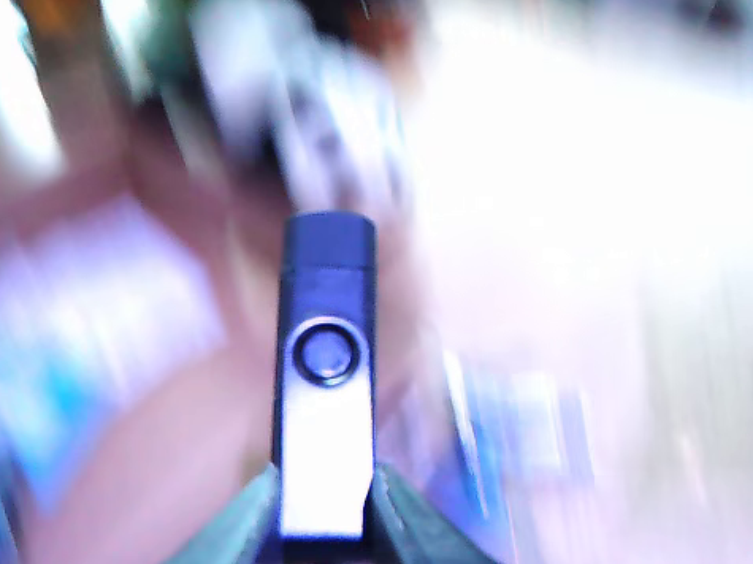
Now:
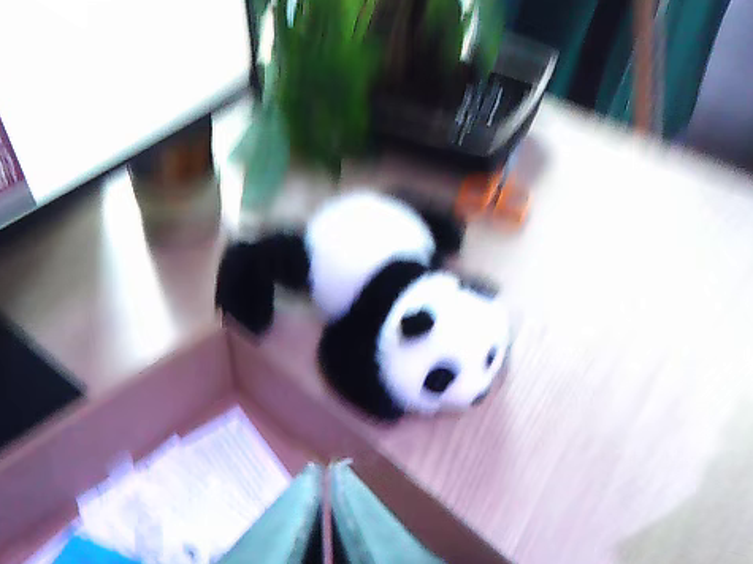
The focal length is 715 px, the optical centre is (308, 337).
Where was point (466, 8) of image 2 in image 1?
out of view
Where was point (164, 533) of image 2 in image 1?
[54, 298]
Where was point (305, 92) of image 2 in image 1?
out of view
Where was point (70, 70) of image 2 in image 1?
out of view
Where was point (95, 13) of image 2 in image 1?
out of view
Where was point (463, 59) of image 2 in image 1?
out of view
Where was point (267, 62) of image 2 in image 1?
out of view
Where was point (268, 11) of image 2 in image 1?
out of view
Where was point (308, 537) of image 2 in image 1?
on the gripper
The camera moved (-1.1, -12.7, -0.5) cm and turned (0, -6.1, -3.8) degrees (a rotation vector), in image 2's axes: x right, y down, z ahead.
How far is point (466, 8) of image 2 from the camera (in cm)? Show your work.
Same point in image 1: out of view, so can't triangulate
Estimated depth: about 50.9 cm
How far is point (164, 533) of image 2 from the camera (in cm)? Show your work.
Same point in image 1: (54, 298)
Lens distortion: small
Without the rotation = (54, 298) rotated by (0, 6.1, 3.8) degrees = (140, 285)
Shift in y = 285 - 533 = -248 px
Pixels from centre = 285 - 337 = -52 px
Depth = (focal length * move down - pixels from centre * move ahead) / shift = (715 * (-12.7) - (-52) * (-0.5)) / (-248) = (-9080.5 - 26) / (-248) = -9106.5 / (-248) = 36.7 cm
